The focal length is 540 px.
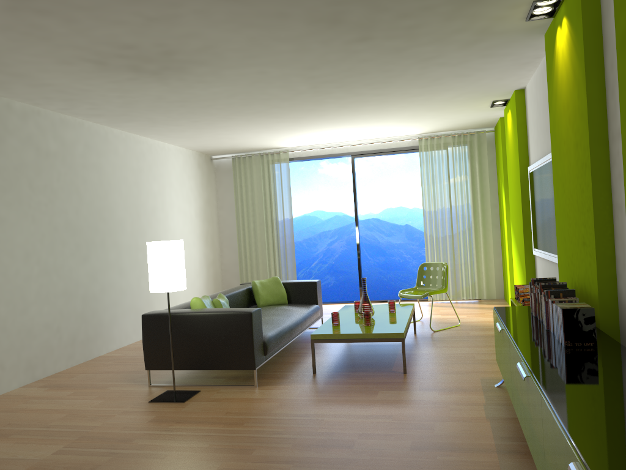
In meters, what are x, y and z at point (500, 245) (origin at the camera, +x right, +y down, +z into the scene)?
(2.90, 0.16, 8.36)

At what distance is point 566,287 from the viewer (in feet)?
11.2

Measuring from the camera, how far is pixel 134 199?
6.93 meters

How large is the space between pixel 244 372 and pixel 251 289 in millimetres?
1782

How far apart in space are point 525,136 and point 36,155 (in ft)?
16.6

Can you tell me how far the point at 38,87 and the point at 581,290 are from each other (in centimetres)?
459

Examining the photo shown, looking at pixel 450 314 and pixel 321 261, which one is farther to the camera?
pixel 321 261

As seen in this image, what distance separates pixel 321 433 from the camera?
3.34m

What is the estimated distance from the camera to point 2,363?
474cm

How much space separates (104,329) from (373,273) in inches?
383

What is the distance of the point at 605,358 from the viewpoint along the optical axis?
250 cm

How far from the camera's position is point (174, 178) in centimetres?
800

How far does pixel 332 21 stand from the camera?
3.62 m

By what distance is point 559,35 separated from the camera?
3.67m

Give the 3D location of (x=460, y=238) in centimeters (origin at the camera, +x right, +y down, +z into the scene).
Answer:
(229, 6, 840)

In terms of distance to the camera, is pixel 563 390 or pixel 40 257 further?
pixel 40 257

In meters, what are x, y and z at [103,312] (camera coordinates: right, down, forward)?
(-2.38, 0.88, 6.17)

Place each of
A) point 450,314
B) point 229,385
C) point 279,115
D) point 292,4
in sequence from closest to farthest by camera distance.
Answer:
point 292,4, point 229,385, point 279,115, point 450,314

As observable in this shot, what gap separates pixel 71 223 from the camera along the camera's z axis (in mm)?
5734

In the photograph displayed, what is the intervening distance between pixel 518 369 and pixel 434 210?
584 cm

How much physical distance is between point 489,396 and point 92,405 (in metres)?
3.00

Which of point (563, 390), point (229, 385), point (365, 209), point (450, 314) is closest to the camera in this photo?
point (563, 390)

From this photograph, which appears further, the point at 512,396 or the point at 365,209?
the point at 365,209
